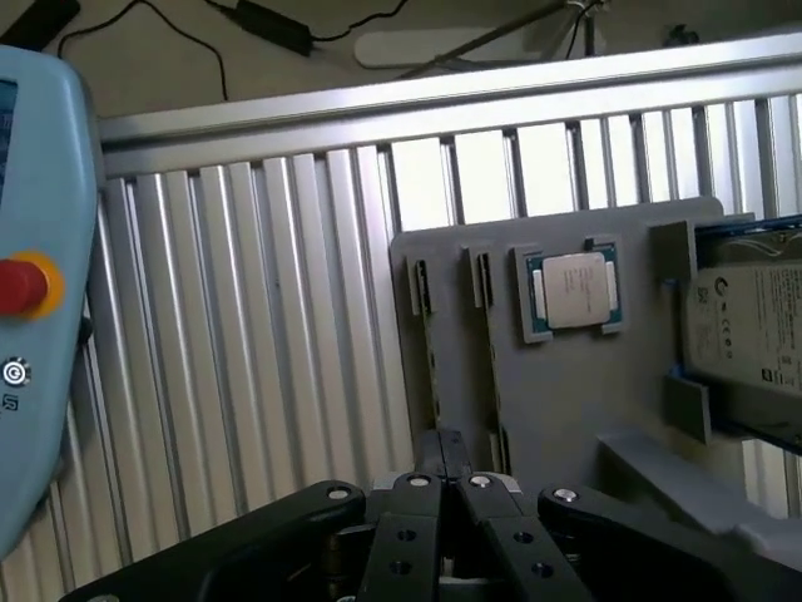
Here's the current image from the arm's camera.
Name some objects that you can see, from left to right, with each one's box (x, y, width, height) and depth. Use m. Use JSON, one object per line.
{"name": "black power adapter", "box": [209, 0, 104, 56], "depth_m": 1.133}
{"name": "gray plastic tray", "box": [391, 198, 351, 292], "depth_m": 0.309}

